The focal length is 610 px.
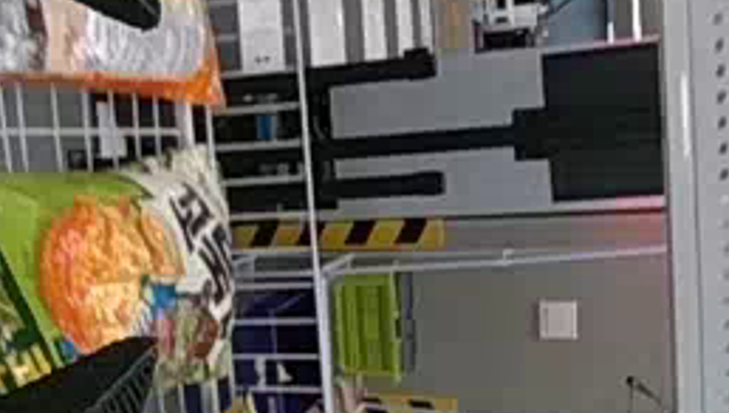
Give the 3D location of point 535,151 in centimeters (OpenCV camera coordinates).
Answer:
(35.7, -11.5, 125.3)

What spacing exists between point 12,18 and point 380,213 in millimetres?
1958

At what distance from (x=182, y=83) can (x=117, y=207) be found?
104mm

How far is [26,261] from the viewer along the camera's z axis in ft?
0.892

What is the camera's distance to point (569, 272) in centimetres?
198.2

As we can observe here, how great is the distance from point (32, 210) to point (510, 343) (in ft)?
6.380

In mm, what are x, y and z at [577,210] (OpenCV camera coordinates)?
(710, 14, 1994)

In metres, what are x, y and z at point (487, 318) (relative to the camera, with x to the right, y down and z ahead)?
(0.421, 0.378, 2.076)

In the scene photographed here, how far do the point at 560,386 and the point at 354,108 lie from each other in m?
1.155

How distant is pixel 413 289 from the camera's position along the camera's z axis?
2140 millimetres

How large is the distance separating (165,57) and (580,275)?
183.0cm

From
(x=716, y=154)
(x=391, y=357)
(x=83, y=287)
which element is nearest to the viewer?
(x=83, y=287)

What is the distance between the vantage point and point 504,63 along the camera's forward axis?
200.6 centimetres

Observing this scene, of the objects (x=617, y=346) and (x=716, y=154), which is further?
(x=617, y=346)

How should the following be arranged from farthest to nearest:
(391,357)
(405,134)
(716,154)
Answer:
(391,357), (405,134), (716,154)

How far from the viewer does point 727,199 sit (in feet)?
1.221

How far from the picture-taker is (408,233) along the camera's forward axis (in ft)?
6.927

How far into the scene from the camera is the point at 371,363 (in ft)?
6.105

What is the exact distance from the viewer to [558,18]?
8148 mm

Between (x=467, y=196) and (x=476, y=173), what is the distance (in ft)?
0.271

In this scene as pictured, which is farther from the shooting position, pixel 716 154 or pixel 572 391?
pixel 572 391

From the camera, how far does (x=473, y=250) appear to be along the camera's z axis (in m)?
2.077
